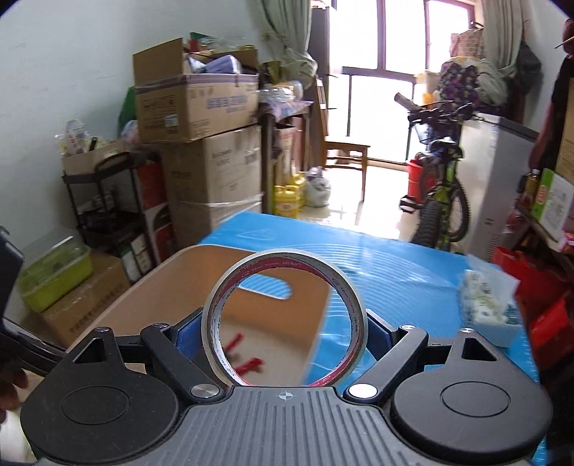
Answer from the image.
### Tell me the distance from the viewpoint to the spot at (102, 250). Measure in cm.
95.9 centimetres

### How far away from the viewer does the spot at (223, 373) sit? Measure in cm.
11.3 centimetres

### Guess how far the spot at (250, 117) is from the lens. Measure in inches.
42.6 inches

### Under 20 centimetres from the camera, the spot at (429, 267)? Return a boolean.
false

